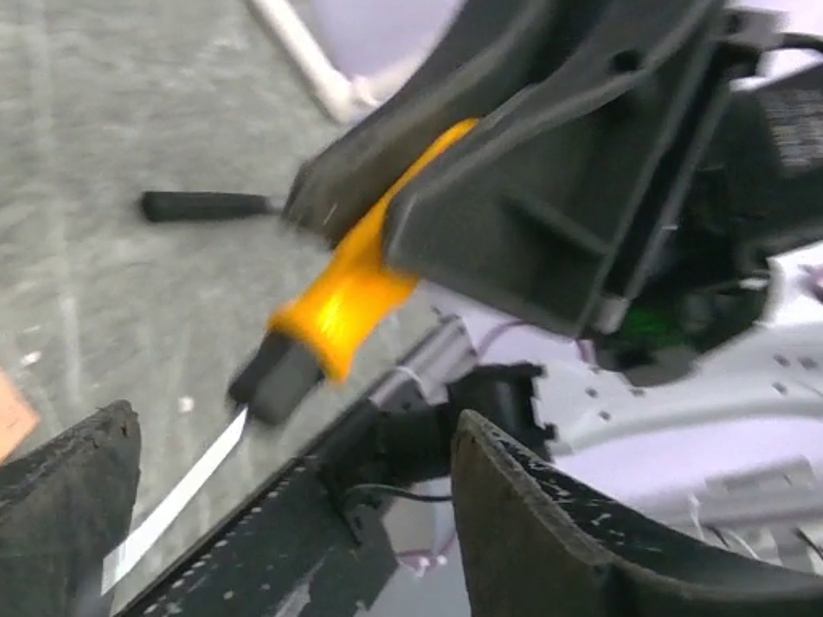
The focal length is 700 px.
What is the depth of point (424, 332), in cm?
76.2
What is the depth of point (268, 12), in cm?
63.4
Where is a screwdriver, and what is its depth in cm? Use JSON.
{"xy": [324, 324], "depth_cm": 12.5}
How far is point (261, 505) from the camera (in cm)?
45.9
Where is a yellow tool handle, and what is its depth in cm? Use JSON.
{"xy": [358, 292], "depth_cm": 12.9}
